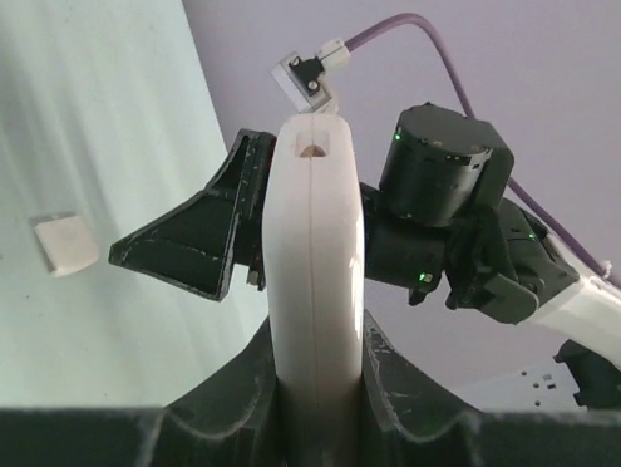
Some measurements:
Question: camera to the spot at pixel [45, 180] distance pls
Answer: Somewhere near 13.1in.

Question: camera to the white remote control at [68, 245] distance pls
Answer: Somewhere near 13.3in.

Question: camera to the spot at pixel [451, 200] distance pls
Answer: Somewhere near 11.4in.

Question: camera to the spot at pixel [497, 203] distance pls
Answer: Somewhere near 12.1in.

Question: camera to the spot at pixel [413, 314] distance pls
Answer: Somewhere near 32.1in.

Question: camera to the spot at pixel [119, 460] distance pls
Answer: Somewhere near 1.4in.

